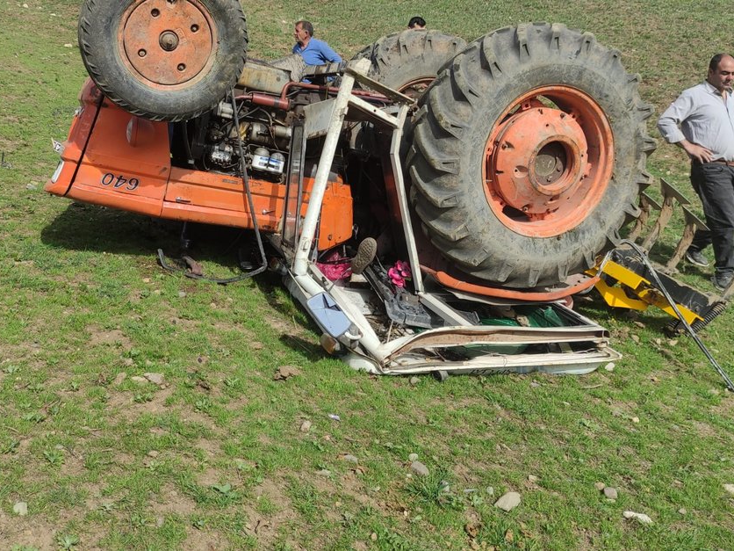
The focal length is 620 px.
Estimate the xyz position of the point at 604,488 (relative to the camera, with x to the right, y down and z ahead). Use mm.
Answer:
(1316, 1185, 3560)

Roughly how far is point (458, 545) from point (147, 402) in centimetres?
181

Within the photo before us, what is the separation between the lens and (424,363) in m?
4.17

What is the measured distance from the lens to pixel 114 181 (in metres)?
4.44

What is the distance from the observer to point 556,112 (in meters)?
4.65

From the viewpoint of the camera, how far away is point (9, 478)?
2.68 metres

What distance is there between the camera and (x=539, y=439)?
3.88 meters

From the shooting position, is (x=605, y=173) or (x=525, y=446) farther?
(x=605, y=173)

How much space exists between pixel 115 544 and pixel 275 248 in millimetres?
2870

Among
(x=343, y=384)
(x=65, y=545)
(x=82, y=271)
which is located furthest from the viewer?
(x=82, y=271)

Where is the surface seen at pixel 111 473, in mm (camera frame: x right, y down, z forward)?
(-1207, 934, 2842)

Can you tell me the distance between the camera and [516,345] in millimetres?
4839

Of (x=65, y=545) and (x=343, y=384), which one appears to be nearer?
(x=65, y=545)

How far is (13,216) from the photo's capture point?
210 inches

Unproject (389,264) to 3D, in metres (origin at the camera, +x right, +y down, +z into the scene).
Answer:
(0.18, -0.10, 5.24)

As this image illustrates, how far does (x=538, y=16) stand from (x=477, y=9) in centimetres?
201

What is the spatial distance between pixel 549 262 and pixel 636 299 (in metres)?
1.39

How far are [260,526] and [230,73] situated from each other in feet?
9.76

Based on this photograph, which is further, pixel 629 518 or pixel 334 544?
pixel 629 518

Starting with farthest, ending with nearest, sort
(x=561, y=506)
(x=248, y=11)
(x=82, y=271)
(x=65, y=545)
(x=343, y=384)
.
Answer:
(x=248, y=11) > (x=82, y=271) > (x=343, y=384) > (x=561, y=506) > (x=65, y=545)

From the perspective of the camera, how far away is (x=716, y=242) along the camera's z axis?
6.69 metres

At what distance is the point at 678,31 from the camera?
16.1 metres

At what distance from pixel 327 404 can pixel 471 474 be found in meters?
0.92
